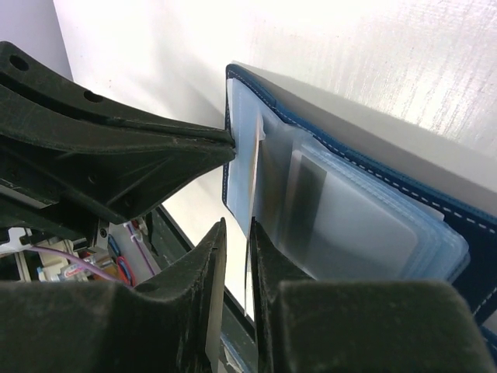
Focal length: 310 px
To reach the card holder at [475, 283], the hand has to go right.
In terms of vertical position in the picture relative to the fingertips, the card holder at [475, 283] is further down.
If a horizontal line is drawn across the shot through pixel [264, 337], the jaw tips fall above it.
